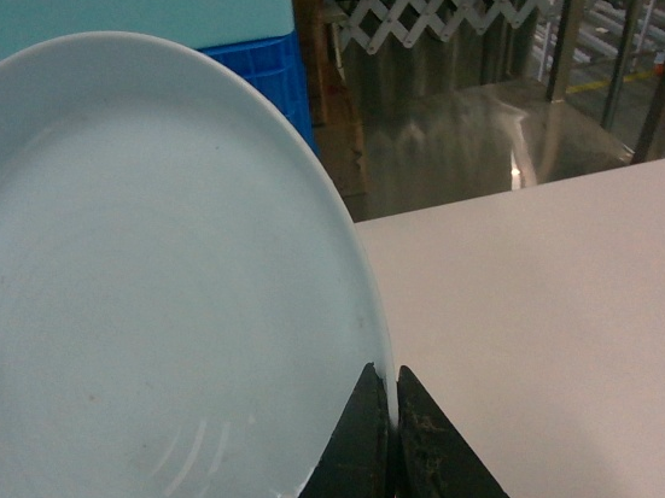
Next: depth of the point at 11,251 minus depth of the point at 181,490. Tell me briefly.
Roughly 0.023 m farther from the camera.
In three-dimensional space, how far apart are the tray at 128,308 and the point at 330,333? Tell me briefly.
0.060 m or so.
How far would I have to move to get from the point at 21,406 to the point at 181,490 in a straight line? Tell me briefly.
Looks like 0.058 m.
